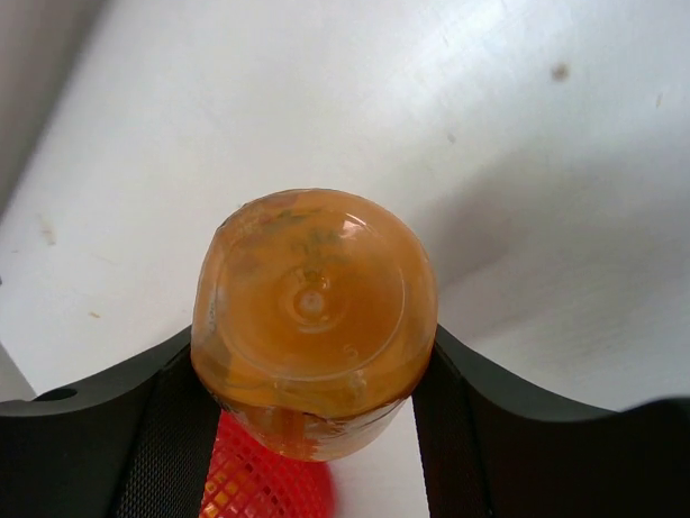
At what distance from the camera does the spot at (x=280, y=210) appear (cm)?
Depth: 10.1 cm.
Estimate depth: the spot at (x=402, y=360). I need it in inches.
It's about 3.7 in away.
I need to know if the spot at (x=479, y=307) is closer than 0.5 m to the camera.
Yes.
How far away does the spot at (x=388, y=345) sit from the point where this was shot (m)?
Depth: 0.093 m.
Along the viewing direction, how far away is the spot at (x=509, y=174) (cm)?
The spot at (x=509, y=174) sits about 22.4 cm away.
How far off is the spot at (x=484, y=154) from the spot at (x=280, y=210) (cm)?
Roughly 15.8 cm in a straight line.
